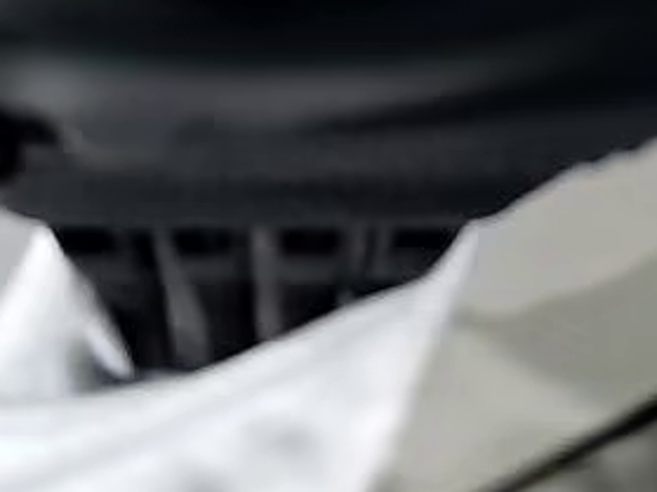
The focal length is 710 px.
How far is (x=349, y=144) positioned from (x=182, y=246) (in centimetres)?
3.7

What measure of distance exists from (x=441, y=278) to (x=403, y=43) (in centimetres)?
6.1

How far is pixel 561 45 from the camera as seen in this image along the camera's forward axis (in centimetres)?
5.7

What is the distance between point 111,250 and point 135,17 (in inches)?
1.77

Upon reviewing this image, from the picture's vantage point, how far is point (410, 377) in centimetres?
11.1

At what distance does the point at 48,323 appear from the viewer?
10.9 cm

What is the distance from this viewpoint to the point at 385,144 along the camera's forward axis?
2.52 inches

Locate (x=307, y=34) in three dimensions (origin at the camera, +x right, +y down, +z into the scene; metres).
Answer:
(-0.002, -0.014, 0.054)

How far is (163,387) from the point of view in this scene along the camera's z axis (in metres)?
0.11

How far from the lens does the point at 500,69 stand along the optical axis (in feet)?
0.19

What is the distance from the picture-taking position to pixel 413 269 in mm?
94

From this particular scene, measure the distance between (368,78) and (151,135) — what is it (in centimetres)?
1.9

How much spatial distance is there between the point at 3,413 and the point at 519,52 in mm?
90

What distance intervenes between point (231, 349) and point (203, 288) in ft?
0.05

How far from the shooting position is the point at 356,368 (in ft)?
0.36

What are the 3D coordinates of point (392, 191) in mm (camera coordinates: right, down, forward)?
(6, -5, 71)

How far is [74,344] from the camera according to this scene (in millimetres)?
108

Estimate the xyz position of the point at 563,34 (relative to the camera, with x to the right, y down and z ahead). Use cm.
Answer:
(1.7, -1.5, 5.6)
